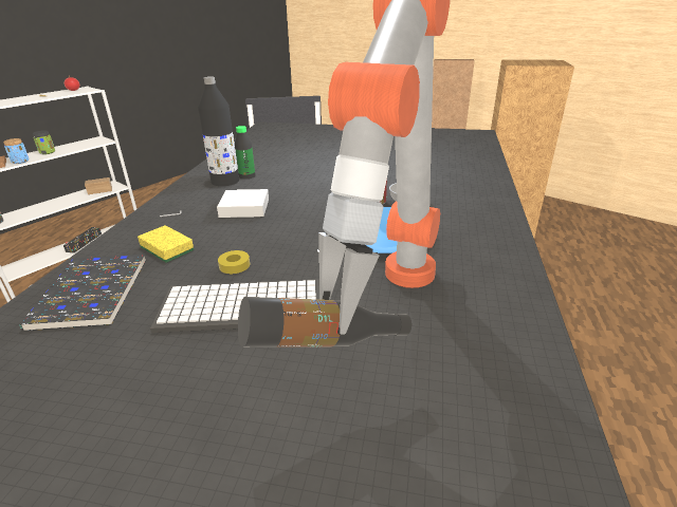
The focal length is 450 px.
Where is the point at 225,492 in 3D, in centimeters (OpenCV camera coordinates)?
(-13.5, 28.8, 53.6)

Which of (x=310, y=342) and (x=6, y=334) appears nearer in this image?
(x=310, y=342)

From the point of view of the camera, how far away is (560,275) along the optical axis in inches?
95.88

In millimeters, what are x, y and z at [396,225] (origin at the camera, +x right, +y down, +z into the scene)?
(110, -53, 850)

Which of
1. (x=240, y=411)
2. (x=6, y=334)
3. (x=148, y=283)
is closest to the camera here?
(x=240, y=411)

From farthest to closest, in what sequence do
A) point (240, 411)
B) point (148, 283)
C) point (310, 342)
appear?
point (148, 283), point (240, 411), point (310, 342)

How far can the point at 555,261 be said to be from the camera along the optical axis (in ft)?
8.39

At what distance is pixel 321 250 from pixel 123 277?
1.755ft

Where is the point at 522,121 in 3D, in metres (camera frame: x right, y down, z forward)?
(0.994, -0.713, 2.417)

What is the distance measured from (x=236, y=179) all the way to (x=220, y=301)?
2.146 ft

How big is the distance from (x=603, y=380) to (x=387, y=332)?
159.0cm

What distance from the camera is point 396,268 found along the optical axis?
0.89 meters

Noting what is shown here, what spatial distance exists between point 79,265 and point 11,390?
0.34 meters

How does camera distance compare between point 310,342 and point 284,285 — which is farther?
point 284,285

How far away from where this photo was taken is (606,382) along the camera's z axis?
177.1 cm

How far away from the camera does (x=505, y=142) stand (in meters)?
2.49

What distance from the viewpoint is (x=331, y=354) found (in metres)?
0.74

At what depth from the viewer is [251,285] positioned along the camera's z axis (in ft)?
2.89

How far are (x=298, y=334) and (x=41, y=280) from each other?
71.2cm

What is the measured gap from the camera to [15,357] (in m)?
0.74

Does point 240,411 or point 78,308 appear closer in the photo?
point 240,411

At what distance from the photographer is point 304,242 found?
106.5 cm

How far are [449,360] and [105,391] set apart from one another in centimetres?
53.4
